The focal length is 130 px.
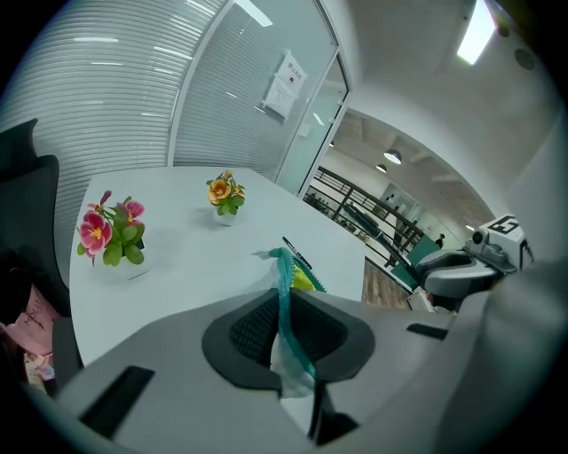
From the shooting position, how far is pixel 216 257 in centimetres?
28.5

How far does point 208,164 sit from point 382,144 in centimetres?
471.2

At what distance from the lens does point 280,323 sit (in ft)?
0.310

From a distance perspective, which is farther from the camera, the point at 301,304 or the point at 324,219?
the point at 324,219

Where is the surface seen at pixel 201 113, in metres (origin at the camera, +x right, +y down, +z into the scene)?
(-0.425, -0.579, 0.517)

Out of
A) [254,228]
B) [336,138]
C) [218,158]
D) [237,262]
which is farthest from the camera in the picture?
[336,138]

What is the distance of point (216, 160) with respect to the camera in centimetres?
77.8

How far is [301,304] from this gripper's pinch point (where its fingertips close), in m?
0.023

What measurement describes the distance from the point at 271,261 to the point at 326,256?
0.216m

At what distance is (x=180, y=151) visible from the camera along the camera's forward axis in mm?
559

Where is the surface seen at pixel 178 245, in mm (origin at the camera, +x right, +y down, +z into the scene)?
(-238, 48, 262)

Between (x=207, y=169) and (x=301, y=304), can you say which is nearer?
(x=301, y=304)

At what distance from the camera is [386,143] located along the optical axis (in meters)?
3.041

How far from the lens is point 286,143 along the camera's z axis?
123.5 centimetres

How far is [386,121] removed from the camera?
1.414 metres

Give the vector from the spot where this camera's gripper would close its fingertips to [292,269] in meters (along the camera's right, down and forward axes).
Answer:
(0.001, -0.012, 0.010)

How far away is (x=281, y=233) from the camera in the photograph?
0.466 meters

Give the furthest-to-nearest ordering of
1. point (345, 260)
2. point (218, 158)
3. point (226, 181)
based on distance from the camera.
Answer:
point (218, 158) > point (345, 260) > point (226, 181)

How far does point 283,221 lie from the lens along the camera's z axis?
54.1 cm

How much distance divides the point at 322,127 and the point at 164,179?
6.723 feet

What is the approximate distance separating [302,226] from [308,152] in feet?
5.418

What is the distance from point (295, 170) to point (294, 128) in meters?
0.695

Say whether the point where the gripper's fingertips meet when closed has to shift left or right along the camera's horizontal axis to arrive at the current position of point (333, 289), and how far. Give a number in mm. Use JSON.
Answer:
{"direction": "right", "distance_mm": 133}

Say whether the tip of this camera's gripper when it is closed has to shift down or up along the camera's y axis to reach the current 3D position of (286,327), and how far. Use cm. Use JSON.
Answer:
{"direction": "down", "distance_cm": 3.1}

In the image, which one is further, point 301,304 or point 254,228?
point 254,228

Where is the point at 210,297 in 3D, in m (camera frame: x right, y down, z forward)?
(-0.131, 0.133, 0.210)

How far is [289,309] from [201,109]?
0.889 meters
